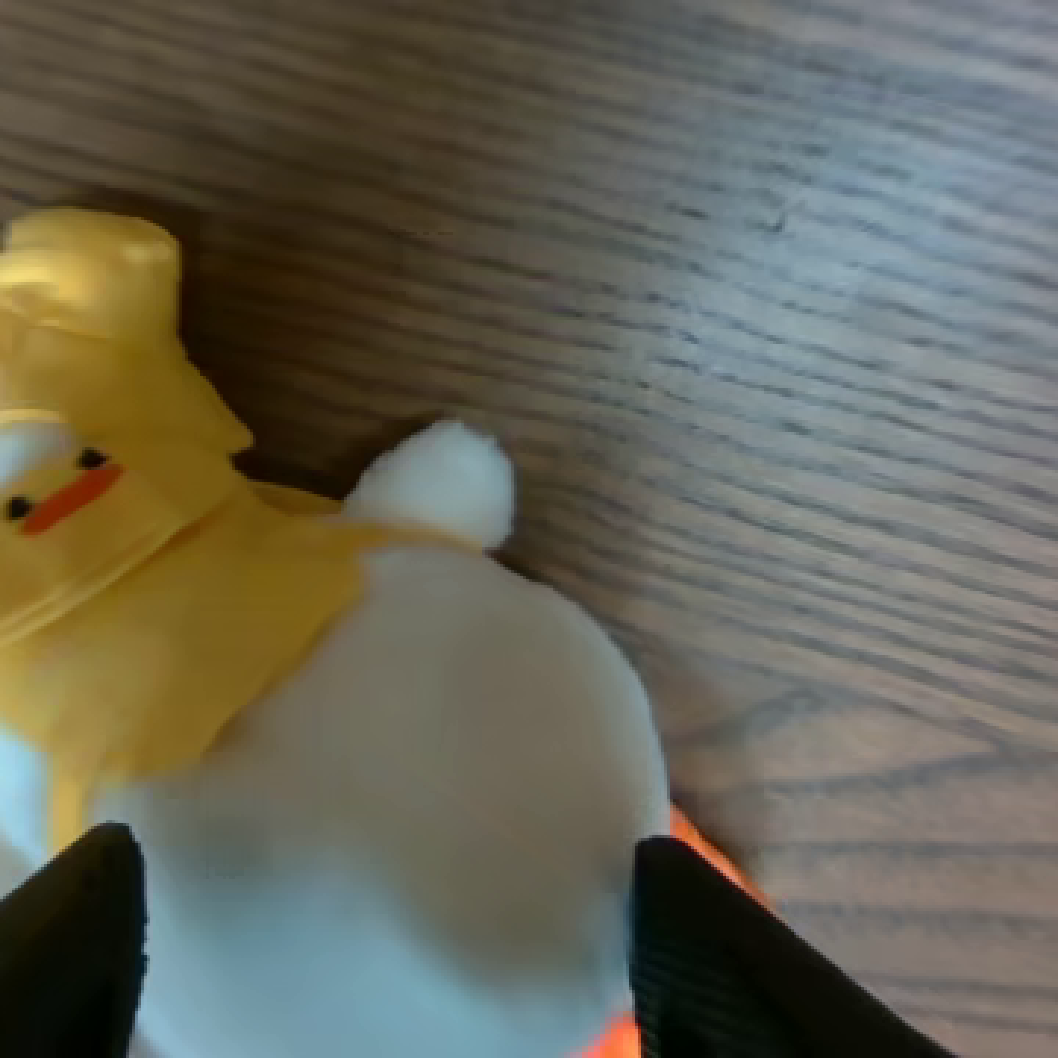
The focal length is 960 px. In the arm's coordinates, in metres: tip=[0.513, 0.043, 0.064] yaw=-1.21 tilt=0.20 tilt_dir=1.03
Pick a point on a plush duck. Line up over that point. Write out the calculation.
Plush duck: pixel (201, 656)
Spot straight below the gripper: (381, 869)
Error right in the image ≈ -0.021 m
Error up in the image ≈ 0.018 m
Image right, in the arm's axes = (cos(yaw), sin(yaw)) = (cos(-1.21), sin(-1.21)) = (0.353, -0.936)
Image up, in the arm's axes = (-sin(yaw), cos(yaw)) = (0.936, 0.353)
Move = error right × image right + error up × image up = -0.021 × (0.353, -0.936) + 0.018 × (0.936, 0.353) = (0.009, 0.026) m
Target = tip + move = (0.513, 0.043) + (0.009, 0.026) = (0.522, 0.069) m
Length of the move = √(0.009² + 0.026²) = 0.028 m
Lined up to begin with (within 0.02 m)? 0.028 ≥ 0.02, so no
